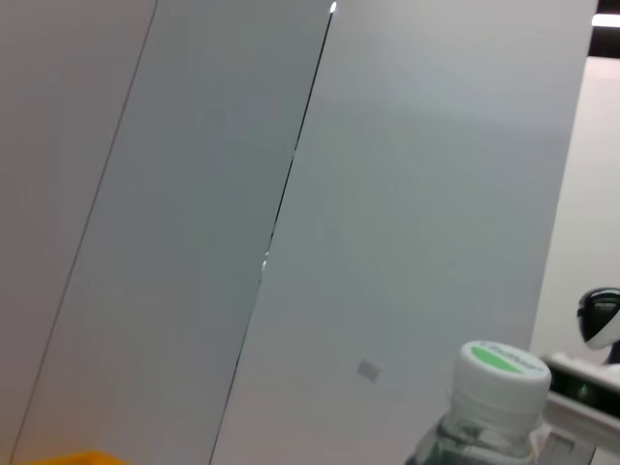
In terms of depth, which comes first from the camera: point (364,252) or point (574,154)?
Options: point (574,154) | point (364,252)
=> point (364,252)
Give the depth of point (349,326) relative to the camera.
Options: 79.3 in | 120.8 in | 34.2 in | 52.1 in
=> 34.2 in
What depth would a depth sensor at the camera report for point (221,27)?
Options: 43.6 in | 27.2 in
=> 27.2 in
